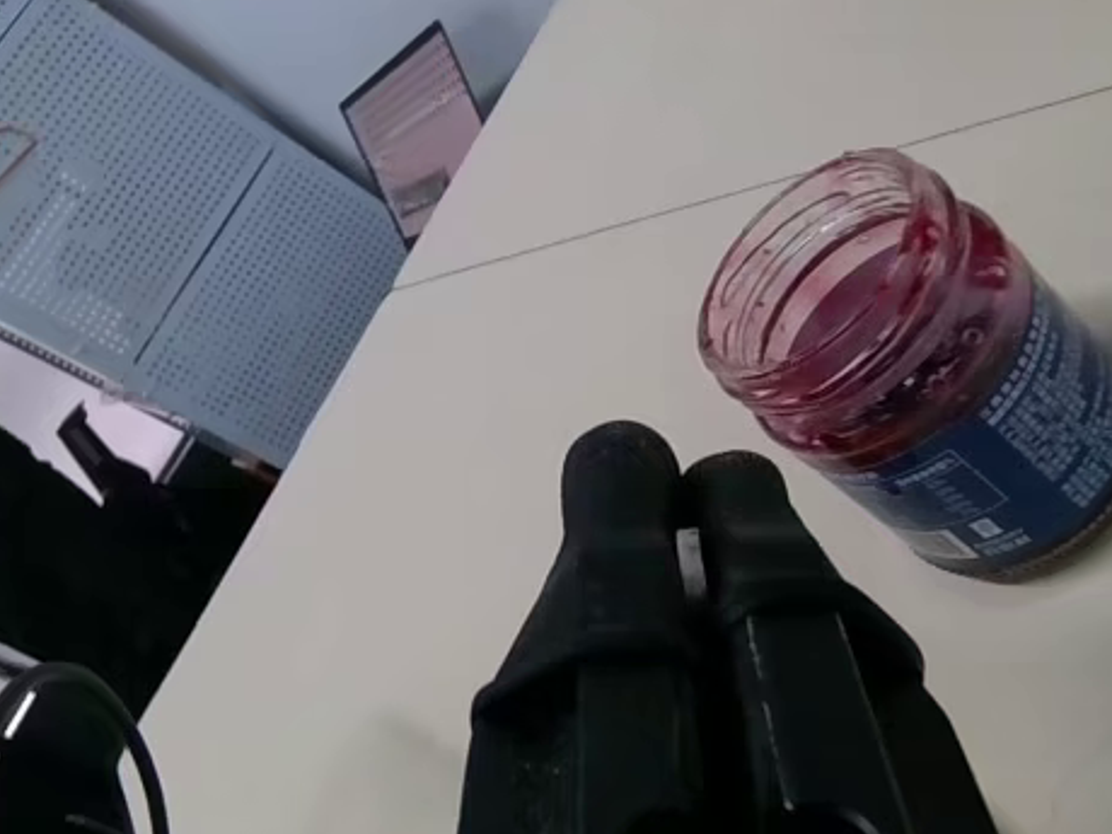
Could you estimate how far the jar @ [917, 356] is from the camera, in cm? Roughly 15.8 cm.
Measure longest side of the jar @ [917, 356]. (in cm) I'd guess 9.2 cm.
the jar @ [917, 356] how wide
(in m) 0.052 m wide.
